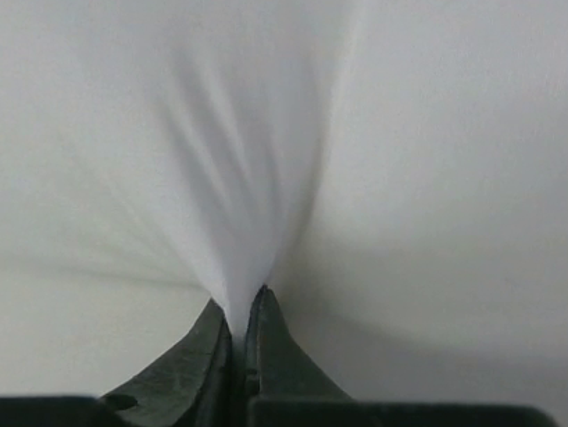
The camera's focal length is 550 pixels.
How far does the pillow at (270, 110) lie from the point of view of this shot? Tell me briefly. Roughly 15.4 cm from the viewpoint.
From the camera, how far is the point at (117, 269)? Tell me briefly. Looks like 16.8 cm.
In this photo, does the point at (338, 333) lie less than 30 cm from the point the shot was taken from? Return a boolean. True
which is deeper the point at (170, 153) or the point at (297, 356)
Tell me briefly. The point at (170, 153) sits farther back.
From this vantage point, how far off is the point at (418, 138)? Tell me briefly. 14.6 cm, roughly.
